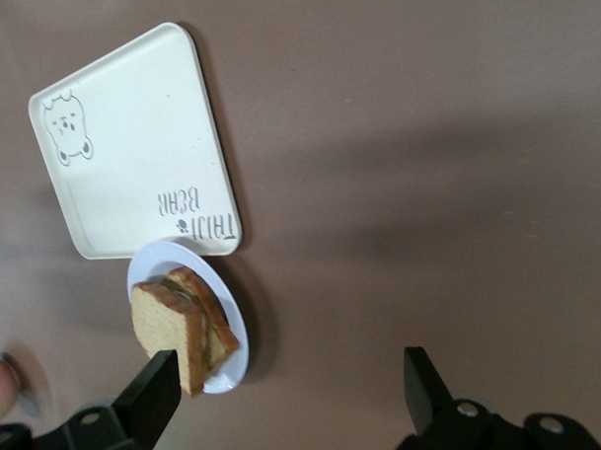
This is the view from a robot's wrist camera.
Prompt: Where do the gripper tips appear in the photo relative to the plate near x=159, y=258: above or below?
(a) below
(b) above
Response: (a)

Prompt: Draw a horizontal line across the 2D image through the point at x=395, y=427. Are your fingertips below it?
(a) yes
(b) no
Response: (b)

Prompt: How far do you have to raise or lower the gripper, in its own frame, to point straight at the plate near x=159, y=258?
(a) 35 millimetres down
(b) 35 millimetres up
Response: (a)

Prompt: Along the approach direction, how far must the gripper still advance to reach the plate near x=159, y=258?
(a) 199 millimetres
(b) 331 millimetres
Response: (b)

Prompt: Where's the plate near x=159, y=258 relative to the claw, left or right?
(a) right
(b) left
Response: (b)

